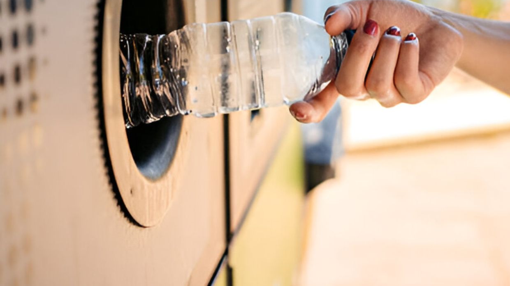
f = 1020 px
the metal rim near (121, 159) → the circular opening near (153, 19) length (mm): 142
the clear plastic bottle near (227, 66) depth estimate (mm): 777
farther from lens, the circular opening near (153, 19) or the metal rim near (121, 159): circular opening
